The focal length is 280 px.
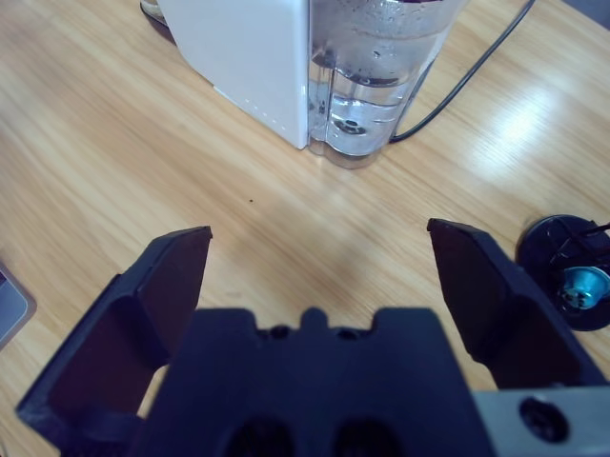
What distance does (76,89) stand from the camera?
0.308 metres

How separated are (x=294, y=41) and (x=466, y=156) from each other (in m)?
0.214

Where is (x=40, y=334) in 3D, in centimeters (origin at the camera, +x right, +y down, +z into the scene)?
(-23.7, 8.1, 24.0)

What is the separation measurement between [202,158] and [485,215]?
29.0 centimetres

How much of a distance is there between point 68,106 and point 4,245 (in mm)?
159

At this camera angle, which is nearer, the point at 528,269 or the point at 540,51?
the point at 528,269

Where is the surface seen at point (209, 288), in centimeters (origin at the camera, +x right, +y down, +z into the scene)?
(-9.3, 4.1, 25.5)

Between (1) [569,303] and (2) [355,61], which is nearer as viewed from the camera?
(2) [355,61]

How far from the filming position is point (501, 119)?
0.311 m

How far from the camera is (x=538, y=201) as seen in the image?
0.286 meters

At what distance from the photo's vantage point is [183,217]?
0.272 metres

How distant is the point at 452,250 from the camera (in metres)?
0.101

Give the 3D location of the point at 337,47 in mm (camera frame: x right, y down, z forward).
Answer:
(15, -117, 170)

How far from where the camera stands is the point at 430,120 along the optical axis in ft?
0.998

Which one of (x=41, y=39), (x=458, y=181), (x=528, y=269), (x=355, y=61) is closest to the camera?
(x=355, y=61)

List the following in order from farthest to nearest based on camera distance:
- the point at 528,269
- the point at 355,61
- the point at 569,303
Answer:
the point at 528,269, the point at 569,303, the point at 355,61

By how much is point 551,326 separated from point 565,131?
0.364 metres

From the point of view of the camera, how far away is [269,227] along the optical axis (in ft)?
0.890

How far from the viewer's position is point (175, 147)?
0.291 metres

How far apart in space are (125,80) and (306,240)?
0.274m

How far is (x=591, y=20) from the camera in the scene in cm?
35.5

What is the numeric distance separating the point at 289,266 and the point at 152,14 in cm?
31.9

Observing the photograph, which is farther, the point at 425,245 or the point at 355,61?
the point at 425,245
